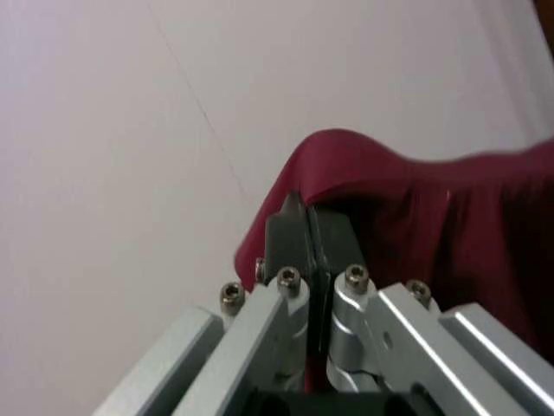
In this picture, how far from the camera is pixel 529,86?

roughly 788 millimeters

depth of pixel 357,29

roughly 640 millimeters

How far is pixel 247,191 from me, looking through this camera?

roughly 567 millimeters

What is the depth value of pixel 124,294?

roughly 502 millimeters

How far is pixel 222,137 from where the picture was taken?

roughly 554 millimeters

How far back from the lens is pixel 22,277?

roughly 459 millimeters

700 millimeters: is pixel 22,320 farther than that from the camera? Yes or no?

no

